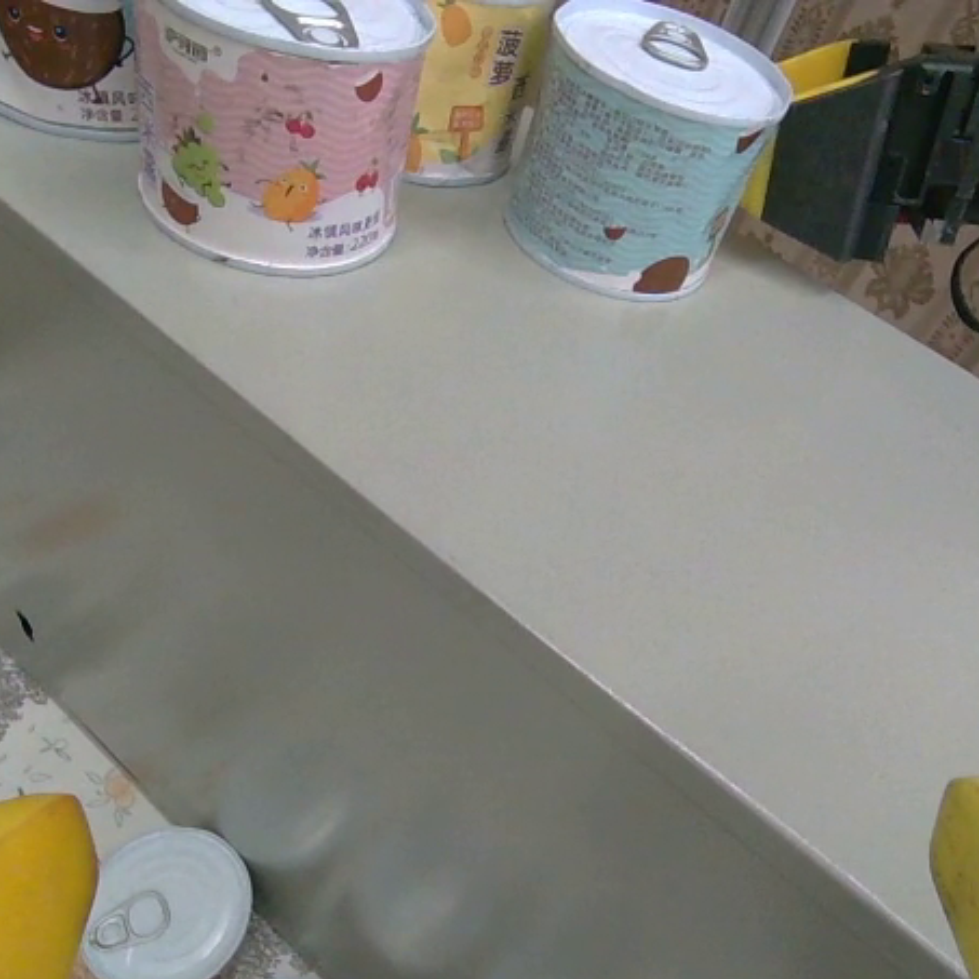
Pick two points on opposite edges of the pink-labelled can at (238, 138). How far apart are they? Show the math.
Physical size ~ 7.0 cm
Endpoints: (141, 138), (407, 138)
Apparent size = 407 - 141 = 266 px
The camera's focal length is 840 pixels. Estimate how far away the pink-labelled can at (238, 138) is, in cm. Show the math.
Distance = focal length * physical size / apparent size = 840 * 7.0 / 266 = 22.1 cm
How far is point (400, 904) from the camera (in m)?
0.303
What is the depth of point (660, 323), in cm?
26.8
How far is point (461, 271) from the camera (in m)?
0.258
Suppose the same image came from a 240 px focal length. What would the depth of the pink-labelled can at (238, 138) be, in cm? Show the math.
Distance = focal length * physical size / apparent size = 240 * 7.0 / 266 = 6.3 cm
